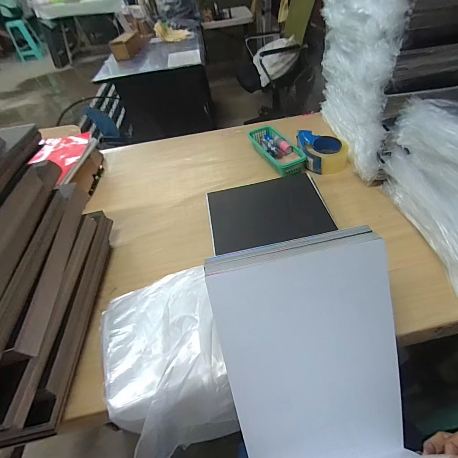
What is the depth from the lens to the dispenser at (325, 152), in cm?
82.4
